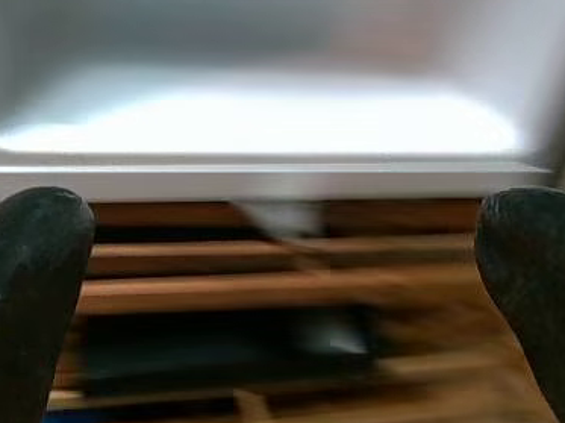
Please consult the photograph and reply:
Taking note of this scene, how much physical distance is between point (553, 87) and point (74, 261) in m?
0.38

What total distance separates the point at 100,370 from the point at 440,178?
270 millimetres

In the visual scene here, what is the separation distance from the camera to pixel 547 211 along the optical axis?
8.7 cm

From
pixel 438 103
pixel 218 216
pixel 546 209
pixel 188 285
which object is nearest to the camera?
pixel 546 209

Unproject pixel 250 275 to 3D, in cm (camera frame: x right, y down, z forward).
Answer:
(-1.9, 3.4, 34.2)

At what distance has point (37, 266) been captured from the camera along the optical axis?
7.4 cm

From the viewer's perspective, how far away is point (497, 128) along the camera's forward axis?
17.31 inches

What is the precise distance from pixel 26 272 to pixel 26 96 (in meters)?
0.33

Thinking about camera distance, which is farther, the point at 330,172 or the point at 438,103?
the point at 438,103

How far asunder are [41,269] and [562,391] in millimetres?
70

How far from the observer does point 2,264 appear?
6.8cm

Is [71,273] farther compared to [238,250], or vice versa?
[238,250]

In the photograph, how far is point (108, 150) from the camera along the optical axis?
0.33 meters

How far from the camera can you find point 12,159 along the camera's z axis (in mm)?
314

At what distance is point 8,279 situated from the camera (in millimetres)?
66

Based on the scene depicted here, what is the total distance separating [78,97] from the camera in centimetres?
37.5

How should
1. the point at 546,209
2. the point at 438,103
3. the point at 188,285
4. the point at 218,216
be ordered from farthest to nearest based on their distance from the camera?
the point at 438,103 > the point at 218,216 > the point at 188,285 > the point at 546,209

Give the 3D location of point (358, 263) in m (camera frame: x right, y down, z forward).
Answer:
(0.044, 0.030, 0.372)

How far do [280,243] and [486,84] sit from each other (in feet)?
0.68

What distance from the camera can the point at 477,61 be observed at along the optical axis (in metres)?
0.46

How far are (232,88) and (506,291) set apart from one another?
1.157ft

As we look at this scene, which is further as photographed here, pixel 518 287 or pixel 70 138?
pixel 70 138

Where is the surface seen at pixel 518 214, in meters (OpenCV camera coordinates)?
(0.034, 0.000, 0.092)
